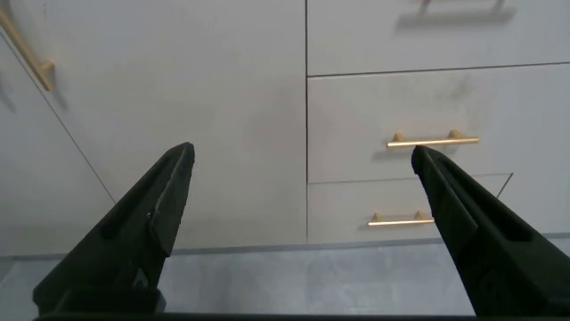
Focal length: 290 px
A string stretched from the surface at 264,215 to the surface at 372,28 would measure 42.8 cm.
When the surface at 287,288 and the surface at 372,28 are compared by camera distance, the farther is the surface at 287,288.
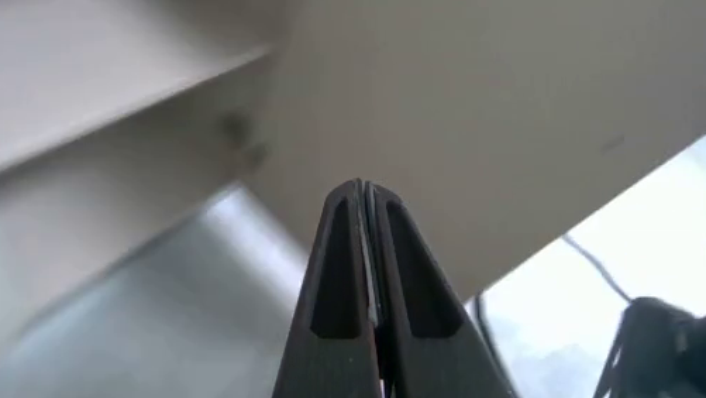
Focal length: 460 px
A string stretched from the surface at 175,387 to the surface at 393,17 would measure 57.7 cm.
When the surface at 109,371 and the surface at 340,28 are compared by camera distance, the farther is the surface at 109,371.
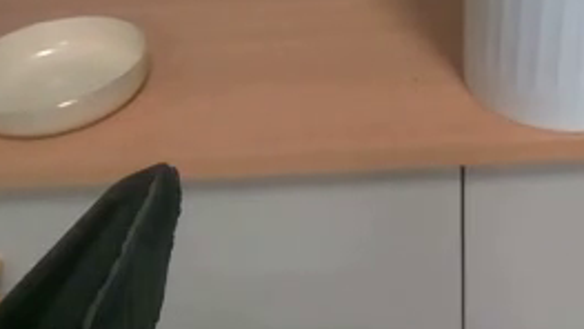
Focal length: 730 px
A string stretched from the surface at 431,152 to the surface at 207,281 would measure 21.7 cm.
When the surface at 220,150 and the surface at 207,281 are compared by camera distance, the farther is the surface at 207,281.
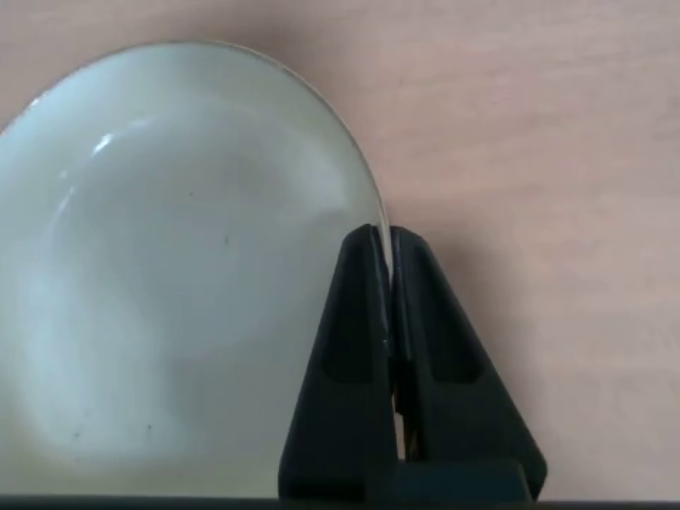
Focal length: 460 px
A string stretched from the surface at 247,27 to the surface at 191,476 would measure 16.7 cm.
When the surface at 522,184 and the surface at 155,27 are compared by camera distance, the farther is the surface at 155,27.
